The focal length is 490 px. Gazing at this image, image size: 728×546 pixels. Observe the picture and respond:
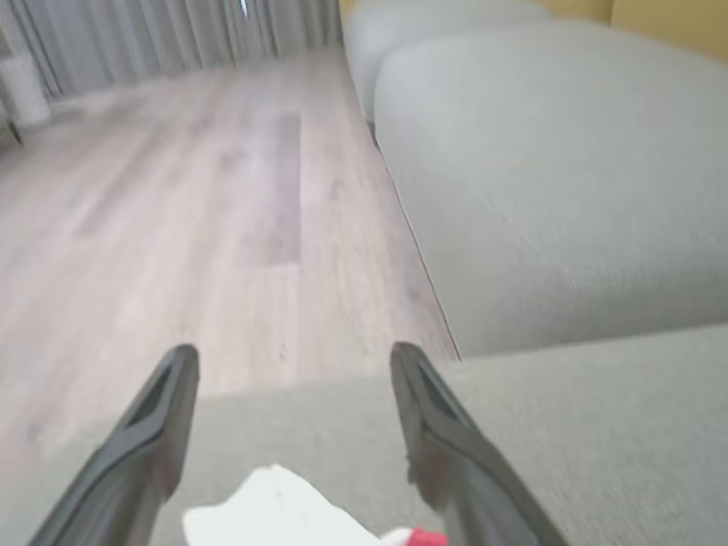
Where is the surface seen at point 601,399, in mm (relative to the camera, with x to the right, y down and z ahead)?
(148, 80, 320)

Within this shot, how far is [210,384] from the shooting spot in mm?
871

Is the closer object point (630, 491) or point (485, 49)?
point (630, 491)

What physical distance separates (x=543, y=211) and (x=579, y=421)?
326mm

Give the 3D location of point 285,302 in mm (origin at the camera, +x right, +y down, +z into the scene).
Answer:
(-173, 66, 1059)

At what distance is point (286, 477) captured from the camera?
0.928 feet

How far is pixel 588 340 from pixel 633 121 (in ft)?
1.193

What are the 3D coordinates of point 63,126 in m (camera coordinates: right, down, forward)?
(-1.643, -0.818, 2.520)

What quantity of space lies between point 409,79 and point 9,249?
1295mm

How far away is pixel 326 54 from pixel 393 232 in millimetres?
2281

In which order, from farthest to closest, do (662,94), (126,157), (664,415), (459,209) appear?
1. (126,157)
2. (662,94)
3. (459,209)
4. (664,415)

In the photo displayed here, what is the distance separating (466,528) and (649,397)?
298 millimetres

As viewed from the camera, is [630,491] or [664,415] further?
[664,415]

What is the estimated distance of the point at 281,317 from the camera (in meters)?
1.019

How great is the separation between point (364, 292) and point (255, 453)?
77.3 centimetres

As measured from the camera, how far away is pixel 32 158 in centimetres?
212.0

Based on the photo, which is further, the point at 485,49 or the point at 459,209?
the point at 485,49

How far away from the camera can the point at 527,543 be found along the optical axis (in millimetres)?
62

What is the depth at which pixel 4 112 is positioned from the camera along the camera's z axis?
222.1 cm

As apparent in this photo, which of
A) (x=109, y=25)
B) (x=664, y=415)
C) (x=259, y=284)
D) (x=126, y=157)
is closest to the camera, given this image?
(x=664, y=415)

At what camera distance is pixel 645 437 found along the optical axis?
292 mm

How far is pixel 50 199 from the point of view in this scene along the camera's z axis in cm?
169.4

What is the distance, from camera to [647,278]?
49.5 centimetres
